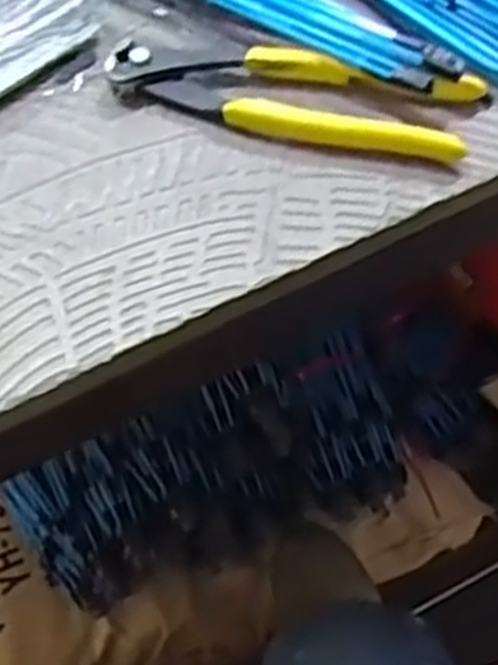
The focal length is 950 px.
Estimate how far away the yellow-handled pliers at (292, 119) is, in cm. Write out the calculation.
Edges: (121, 41), (482, 98)
Actual span across the line of sight ~ 16.2 cm
Span in the image = sqrt((482 - 121)**2 + (98 - 41)**2) = 365 px
Distance from the camera = focal length * actual span / span in the image = 950 * 16.2 / 365 = 42.2 cm
